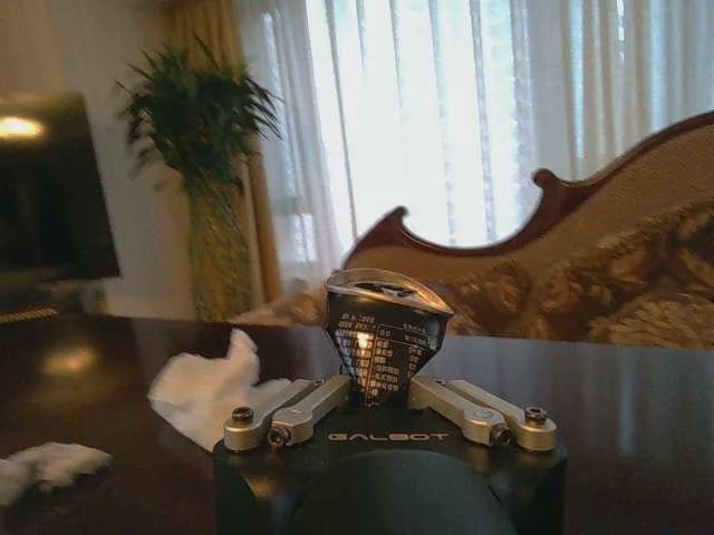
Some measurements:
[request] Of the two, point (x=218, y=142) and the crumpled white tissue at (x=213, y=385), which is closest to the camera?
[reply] The nearer one is the crumpled white tissue at (x=213, y=385).
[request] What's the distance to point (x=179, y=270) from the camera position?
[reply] Roughly 2.82 metres.
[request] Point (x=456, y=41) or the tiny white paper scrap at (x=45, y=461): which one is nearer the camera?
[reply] Should be the tiny white paper scrap at (x=45, y=461).
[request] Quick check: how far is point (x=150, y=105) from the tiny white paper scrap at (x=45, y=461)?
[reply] The distance is about 2.01 metres.
